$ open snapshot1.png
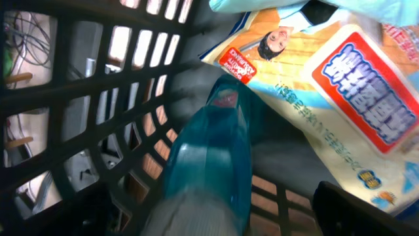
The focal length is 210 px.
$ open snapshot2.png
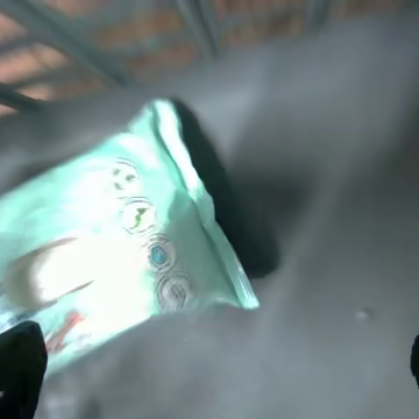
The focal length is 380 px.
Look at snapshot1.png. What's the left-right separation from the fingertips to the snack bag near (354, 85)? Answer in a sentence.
Measured left/right from the fingertips, the snack bag near (354, 85) sits 102 mm right.
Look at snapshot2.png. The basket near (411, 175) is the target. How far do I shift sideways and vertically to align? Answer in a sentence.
Before approaching the basket near (411, 175), the arm must first move 73 mm right and 19 mm up.
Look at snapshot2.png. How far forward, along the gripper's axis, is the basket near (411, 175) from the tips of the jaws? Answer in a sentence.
Depth-wise, along the approach, the basket near (411, 175) lies in front of the fingers by 70 mm.
